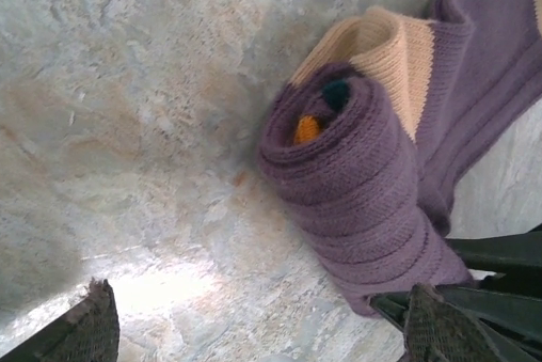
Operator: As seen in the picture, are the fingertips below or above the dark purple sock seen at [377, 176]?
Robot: below
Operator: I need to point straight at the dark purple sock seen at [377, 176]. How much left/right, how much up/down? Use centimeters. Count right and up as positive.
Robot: +3.0, +1.9
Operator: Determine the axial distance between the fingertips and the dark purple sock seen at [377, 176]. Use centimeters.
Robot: 2.8
